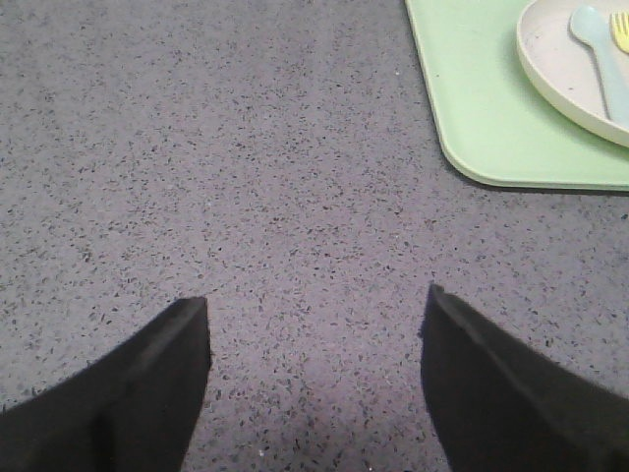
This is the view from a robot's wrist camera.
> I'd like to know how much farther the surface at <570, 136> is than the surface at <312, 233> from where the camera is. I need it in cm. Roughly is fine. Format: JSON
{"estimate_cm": 7}
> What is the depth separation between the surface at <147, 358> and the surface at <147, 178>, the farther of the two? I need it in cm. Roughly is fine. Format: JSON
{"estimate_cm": 21}
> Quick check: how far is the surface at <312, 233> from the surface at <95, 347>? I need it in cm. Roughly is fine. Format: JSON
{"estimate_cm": 13}
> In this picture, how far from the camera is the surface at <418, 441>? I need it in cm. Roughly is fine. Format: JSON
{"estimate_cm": 22}
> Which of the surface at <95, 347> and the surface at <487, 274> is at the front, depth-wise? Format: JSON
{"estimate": "surface at <95, 347>"}
